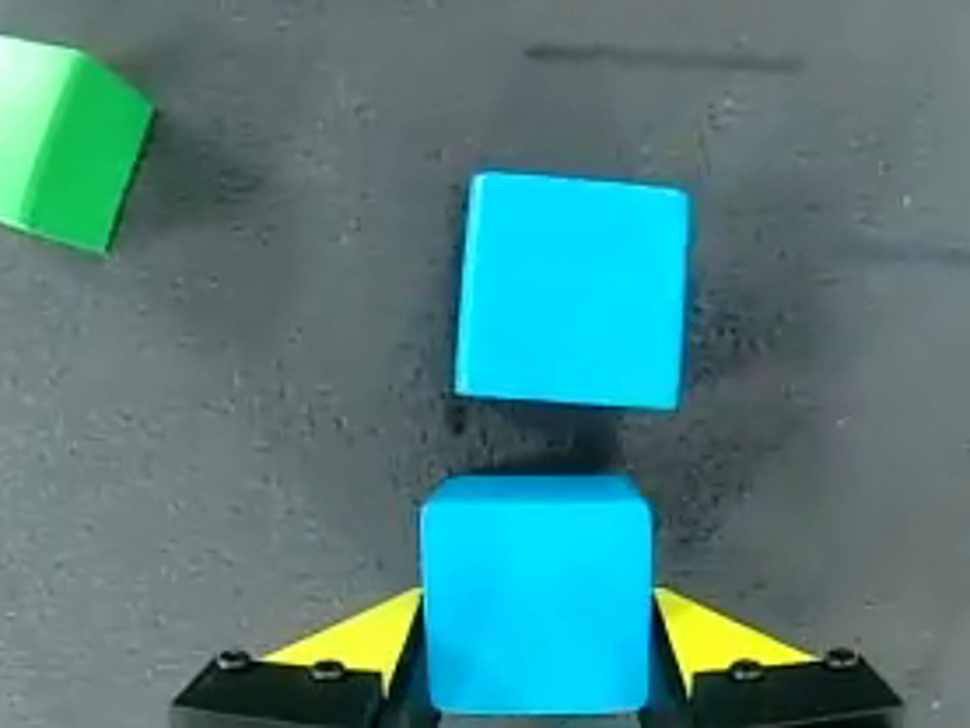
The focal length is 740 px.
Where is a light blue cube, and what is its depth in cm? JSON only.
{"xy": [579, 267], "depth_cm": 9.7}
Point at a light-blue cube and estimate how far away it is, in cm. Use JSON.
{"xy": [530, 558], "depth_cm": 8.9}
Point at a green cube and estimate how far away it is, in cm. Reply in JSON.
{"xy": [40, 131], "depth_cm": 9.2}
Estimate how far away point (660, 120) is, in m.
0.129
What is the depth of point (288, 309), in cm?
12.3
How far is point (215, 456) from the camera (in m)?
0.120
